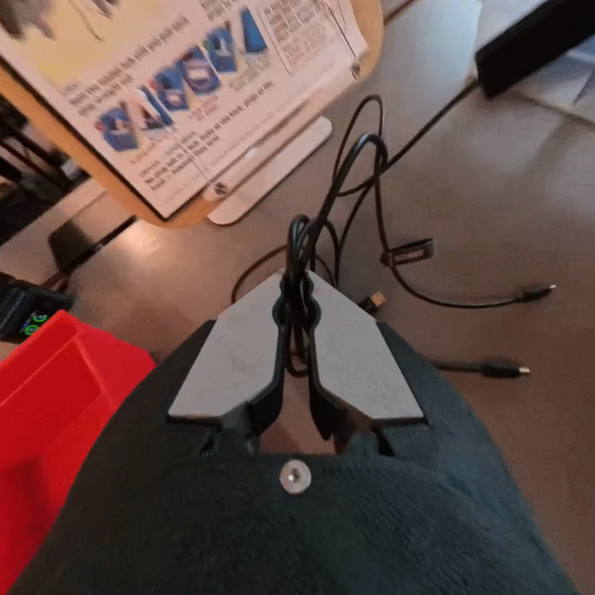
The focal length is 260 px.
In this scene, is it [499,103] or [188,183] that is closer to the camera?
[188,183]

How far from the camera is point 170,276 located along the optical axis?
34.8 cm

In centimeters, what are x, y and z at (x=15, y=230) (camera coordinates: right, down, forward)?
(-194.8, -46.8, 179.4)

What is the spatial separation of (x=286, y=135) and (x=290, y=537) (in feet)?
0.969

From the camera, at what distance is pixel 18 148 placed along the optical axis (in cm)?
215.6

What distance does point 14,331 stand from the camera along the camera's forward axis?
12.49 inches

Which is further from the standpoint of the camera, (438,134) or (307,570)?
(438,134)

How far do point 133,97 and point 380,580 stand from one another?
30.7 cm

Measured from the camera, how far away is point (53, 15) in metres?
0.179

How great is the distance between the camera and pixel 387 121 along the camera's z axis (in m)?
0.355

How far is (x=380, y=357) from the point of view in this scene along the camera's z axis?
0.265 feet

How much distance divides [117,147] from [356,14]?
273 mm

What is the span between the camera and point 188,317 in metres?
0.317

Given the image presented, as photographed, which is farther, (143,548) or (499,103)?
(499,103)

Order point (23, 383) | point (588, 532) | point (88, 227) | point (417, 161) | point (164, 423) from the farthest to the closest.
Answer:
point (88, 227) → point (417, 161) → point (23, 383) → point (588, 532) → point (164, 423)

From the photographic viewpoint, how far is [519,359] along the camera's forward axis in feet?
0.727

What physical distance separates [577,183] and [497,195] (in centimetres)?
7.1

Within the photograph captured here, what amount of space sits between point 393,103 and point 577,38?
0.251 m

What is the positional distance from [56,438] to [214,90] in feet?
1.315

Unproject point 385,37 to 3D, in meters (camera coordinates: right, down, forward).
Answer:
(0.144, -0.428, 0.422)

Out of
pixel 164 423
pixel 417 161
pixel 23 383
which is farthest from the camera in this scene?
pixel 417 161

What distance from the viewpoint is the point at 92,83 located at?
200 mm

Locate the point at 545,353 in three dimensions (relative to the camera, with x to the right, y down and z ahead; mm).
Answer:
(210, 47, 219)
